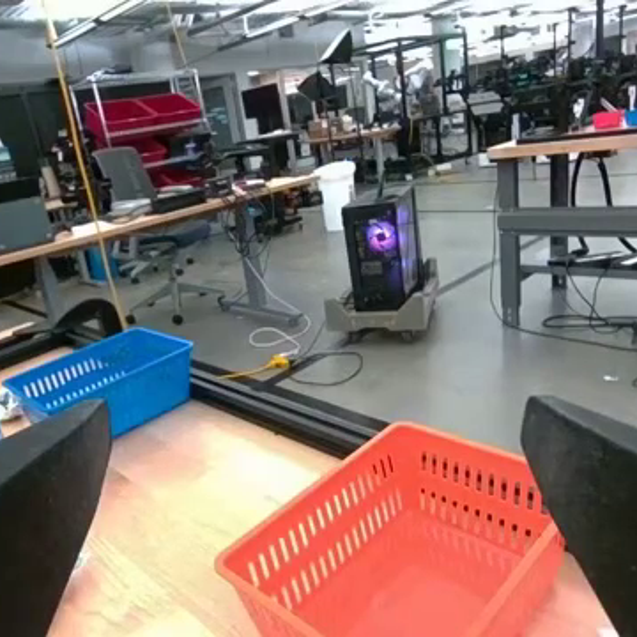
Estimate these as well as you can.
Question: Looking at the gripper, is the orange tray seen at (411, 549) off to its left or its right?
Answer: right

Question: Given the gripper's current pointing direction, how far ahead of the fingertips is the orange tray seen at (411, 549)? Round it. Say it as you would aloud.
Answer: seventeen centimetres

